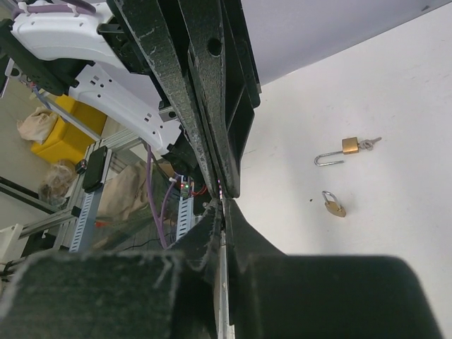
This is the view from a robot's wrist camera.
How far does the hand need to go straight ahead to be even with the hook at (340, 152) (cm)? Approx. 27 centimetres.
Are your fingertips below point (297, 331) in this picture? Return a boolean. False.
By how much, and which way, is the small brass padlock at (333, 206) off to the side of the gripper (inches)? Right 7 inches.
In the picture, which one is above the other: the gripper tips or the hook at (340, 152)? The hook at (340, 152).
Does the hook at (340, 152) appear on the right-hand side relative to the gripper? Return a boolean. True
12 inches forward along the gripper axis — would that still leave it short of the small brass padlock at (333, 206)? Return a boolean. False
